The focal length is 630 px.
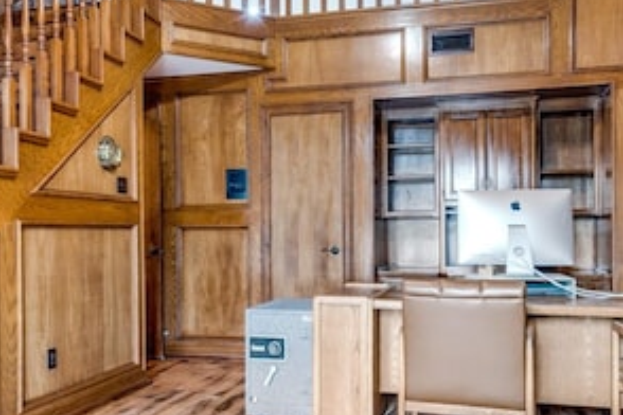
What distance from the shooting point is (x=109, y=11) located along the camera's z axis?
400 centimetres

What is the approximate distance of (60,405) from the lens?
352 centimetres

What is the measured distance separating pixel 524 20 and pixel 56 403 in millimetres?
4107

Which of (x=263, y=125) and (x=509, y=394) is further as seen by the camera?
(x=263, y=125)

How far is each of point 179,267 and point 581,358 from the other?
3395mm

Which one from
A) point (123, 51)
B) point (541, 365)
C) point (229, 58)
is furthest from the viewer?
point (229, 58)

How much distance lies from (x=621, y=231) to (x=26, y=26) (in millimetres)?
4069

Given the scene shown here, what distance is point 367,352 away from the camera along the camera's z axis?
3.30 metres

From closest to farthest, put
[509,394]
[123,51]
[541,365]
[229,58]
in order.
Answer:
[509,394]
[541,365]
[123,51]
[229,58]

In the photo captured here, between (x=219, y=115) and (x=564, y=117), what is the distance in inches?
116

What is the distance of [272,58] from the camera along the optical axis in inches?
206

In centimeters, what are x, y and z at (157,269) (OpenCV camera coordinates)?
(-133, 55, 546)

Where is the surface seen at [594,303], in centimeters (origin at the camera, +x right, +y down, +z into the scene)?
(137, 47, 300)

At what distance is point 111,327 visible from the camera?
4.06 m

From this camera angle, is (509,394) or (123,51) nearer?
(509,394)

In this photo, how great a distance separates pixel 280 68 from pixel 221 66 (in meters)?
0.48

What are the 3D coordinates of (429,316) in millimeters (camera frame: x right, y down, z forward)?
(527, 492, 2783)

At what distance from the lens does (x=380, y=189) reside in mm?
5353

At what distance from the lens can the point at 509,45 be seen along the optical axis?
4.77 metres

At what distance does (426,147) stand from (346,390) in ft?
9.00

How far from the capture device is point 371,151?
5.06m

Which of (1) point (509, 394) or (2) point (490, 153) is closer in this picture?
(1) point (509, 394)

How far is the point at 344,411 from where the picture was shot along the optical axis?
3.36m
